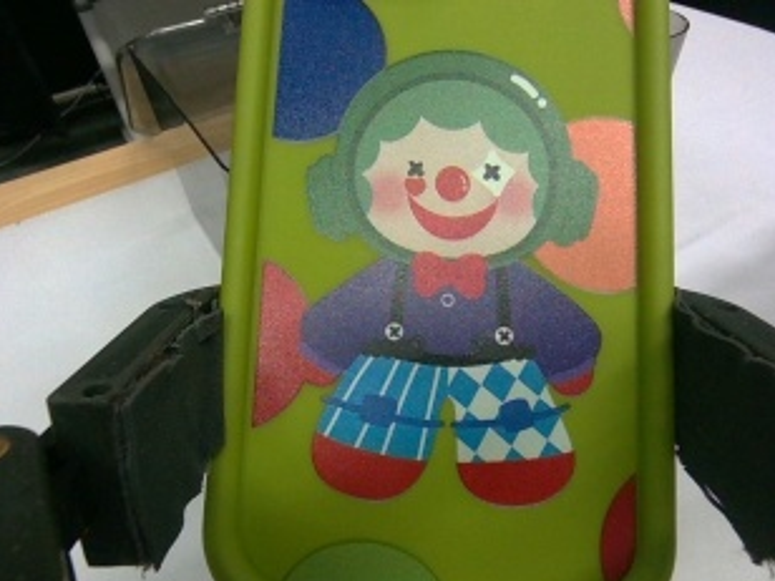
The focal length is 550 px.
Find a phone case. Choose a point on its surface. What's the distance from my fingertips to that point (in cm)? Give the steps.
Where the fingertips would meet: at (434, 338), depth ~ 11.4 cm
Phone case: at (441, 471), depth ~ 8.8 cm
Forward = object depth - fingertip depth = 8.8 - 11.4 = -2.6 cm
Right of the fingertips ~ -0.1 cm
Down from the fingertips ~ 2.0 cm
Straight-line distance = sqrt(forward**2 + right**2 + down**2) = sqrt((-2.6)**2 + (-0.1)**2 + 2.0**2) = 3.3 cm
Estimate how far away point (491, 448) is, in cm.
8.7
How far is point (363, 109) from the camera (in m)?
0.092
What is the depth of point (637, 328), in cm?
8.6
